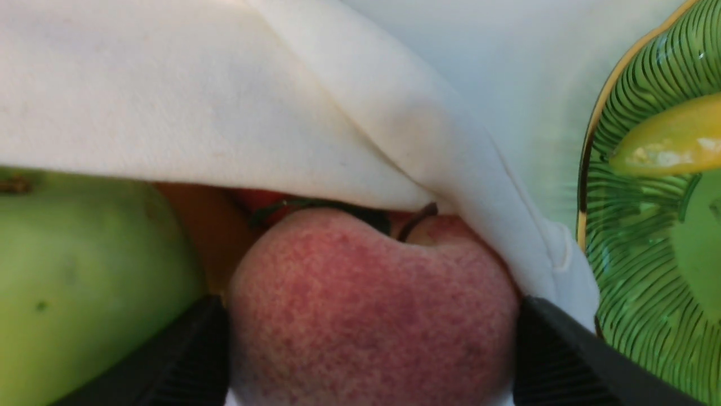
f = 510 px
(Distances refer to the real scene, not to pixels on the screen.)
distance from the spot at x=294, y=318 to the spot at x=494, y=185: 0.05 metres
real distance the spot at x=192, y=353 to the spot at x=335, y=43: 0.07 metres
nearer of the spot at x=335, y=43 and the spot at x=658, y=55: The spot at x=335, y=43
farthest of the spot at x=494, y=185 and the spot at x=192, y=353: The spot at x=494, y=185
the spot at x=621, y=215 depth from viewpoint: 0.24 metres
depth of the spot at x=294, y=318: 0.10 metres
